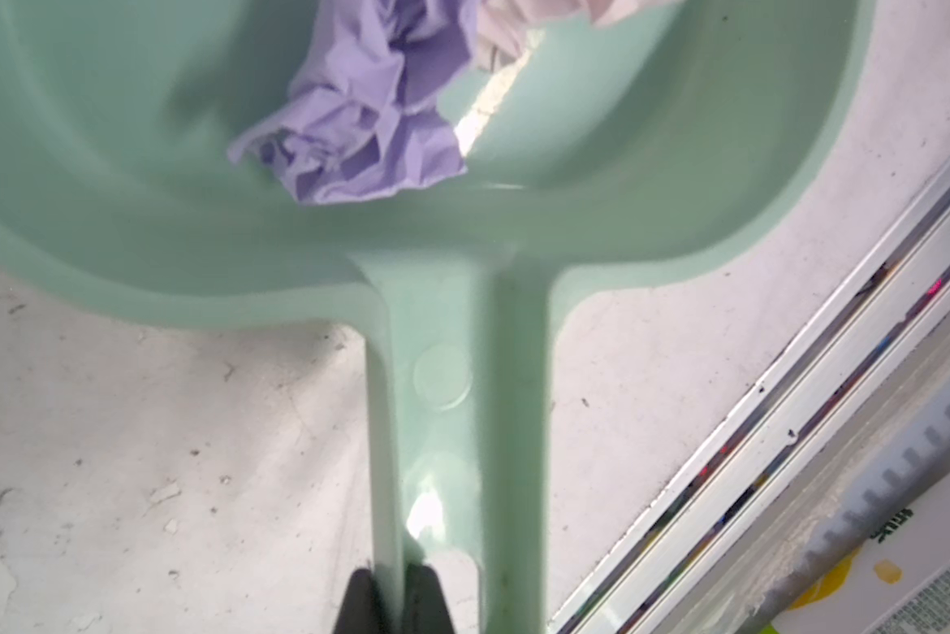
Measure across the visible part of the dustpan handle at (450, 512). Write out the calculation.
True span ≈ 2.7 cm
Edges: (373, 516), (546, 508)
Span in pixels = √((546 - 373)² + (516 - 508)²) = 173 px
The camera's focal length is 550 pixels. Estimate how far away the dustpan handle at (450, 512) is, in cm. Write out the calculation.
Depth = focal length · true span / span in pixels = 550 · 2.7 / 173 = 8.6 cm
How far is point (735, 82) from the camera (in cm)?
10.1
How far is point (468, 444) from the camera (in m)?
0.09
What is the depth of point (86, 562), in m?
0.12
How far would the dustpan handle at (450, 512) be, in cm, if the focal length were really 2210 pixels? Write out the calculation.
Depth = focal length · true span / span in pixels = 2210 · 2.7 / 173 = 34.5 cm
